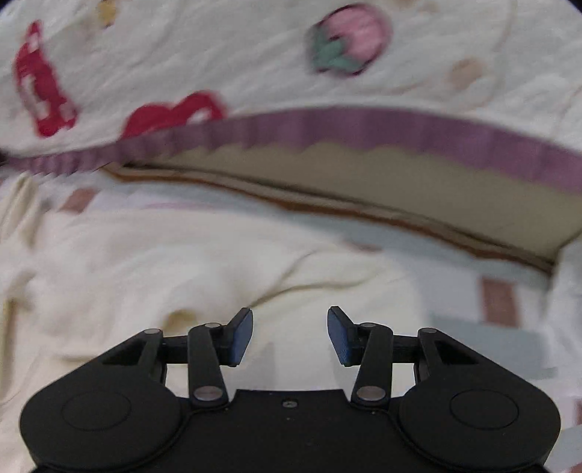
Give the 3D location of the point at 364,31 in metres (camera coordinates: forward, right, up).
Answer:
(0.168, 0.059, 0.166)

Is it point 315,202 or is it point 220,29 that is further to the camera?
point 315,202

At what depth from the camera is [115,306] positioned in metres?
0.19

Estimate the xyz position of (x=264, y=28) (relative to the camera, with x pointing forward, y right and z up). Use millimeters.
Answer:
(186, -23, 181)

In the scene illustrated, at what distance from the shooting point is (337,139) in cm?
24.3

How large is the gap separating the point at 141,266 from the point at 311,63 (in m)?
0.23

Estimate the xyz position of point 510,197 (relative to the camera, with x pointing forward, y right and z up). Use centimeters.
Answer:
(22.8, 24.2, 4.6)

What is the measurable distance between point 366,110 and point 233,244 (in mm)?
167

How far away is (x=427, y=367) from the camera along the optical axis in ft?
0.20

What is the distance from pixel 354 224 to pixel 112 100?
0.35 metres

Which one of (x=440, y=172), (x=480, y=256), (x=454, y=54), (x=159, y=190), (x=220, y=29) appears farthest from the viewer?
(x=159, y=190)

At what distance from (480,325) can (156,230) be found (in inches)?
14.01

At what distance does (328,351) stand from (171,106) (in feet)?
0.96

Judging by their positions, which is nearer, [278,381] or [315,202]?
[278,381]

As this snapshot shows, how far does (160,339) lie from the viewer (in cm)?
7.6

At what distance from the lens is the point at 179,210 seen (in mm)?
270

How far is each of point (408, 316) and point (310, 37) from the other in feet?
0.81

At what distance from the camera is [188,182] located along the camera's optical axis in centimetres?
34.3

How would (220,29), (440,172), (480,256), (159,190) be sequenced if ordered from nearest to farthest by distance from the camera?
(220,29), (440,172), (480,256), (159,190)

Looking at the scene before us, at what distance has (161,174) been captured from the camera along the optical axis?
13.48 inches

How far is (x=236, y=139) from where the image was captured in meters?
0.28

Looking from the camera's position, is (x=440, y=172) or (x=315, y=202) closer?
(x=440, y=172)

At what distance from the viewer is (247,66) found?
216 mm
